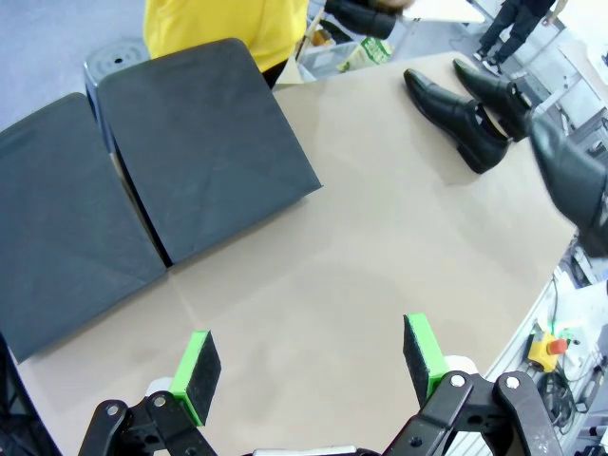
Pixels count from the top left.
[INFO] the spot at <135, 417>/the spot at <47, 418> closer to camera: spot at <135, 417>
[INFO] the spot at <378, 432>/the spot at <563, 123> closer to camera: spot at <378, 432>
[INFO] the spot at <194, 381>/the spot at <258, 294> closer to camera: spot at <194, 381>
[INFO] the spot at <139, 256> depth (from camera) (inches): 13.3
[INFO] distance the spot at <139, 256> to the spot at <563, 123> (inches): 164.2
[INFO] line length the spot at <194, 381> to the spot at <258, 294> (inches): 12.8
